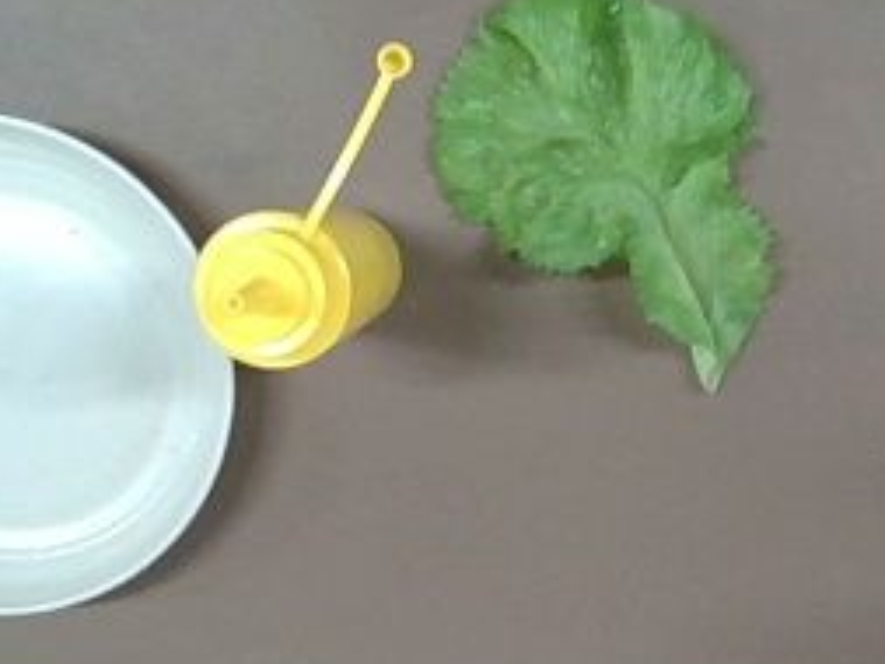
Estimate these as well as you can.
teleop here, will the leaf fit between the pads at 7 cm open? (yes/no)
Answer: no
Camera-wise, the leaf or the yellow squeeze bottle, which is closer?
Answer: the yellow squeeze bottle
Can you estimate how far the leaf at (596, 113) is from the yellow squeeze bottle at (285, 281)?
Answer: roughly 16.9 cm
